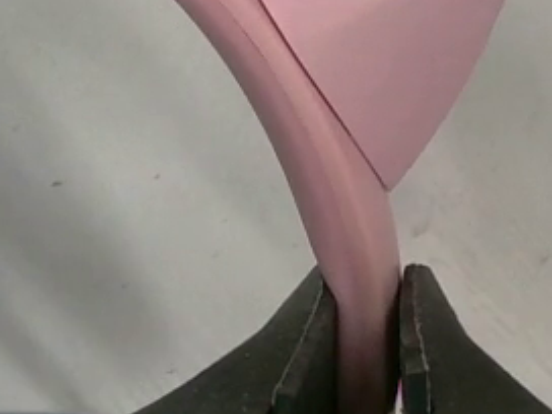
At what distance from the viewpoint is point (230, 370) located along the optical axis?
98 mm

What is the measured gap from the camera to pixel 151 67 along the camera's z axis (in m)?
0.31

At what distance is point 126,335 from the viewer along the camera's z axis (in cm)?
29.6

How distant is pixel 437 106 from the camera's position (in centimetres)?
13.6

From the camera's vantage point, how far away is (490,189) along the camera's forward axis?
0.960 feet

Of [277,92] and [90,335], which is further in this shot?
[90,335]

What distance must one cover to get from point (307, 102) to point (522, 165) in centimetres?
19.5

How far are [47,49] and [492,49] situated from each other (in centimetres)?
16.8

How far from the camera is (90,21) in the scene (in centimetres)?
31.4

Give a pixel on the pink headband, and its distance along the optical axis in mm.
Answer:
(262, 86), 120 mm

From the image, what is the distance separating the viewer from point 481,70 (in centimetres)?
29.9

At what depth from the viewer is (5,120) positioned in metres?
0.31

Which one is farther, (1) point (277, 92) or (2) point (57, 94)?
(2) point (57, 94)

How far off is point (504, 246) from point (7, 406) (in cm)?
18.6

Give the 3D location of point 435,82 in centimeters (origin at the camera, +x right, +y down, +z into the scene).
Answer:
(2.7, -2.1, 13.2)

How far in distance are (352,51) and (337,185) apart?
0.02 m

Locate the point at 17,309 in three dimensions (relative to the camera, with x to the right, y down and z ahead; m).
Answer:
(-0.090, 0.036, 0.301)

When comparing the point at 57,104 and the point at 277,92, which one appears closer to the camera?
the point at 277,92
